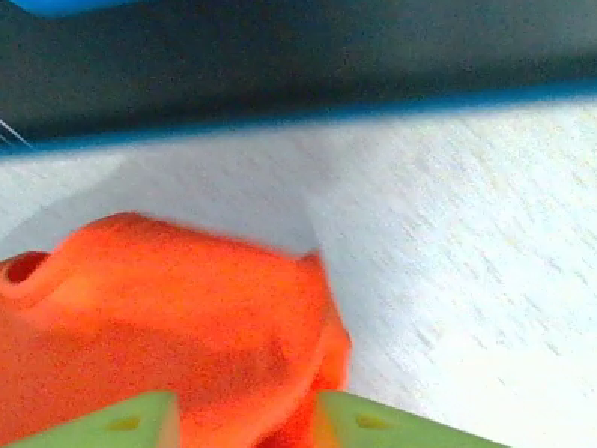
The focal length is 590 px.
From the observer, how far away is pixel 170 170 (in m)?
0.463

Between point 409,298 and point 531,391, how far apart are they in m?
0.084

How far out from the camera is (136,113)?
0.475m

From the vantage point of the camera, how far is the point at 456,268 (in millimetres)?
381

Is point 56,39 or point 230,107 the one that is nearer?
point 56,39

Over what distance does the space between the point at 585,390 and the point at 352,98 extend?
9.51 inches

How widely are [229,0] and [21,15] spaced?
0.472ft

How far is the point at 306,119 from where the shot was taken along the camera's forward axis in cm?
44.9

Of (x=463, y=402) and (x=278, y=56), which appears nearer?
(x=463, y=402)

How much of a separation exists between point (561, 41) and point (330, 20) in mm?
145

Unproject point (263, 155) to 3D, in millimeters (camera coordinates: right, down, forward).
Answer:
(-27, -52, 447)

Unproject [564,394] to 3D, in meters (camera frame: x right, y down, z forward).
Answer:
(0.145, 0.093, 0.342)

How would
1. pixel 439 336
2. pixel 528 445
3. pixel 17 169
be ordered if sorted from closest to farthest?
pixel 528 445
pixel 439 336
pixel 17 169

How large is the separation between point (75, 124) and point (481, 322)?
1.180ft

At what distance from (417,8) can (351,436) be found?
1.074ft

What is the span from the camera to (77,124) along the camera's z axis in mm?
494

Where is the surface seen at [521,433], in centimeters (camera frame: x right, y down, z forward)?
(12.1, 11.5, 33.9)

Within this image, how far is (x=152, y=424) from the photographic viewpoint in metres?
0.077

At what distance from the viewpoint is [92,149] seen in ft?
1.615

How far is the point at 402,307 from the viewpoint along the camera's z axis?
38.0 cm

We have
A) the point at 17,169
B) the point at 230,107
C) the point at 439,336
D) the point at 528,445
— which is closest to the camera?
the point at 528,445

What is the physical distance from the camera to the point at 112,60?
1.355 ft

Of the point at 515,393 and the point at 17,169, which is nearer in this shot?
the point at 515,393
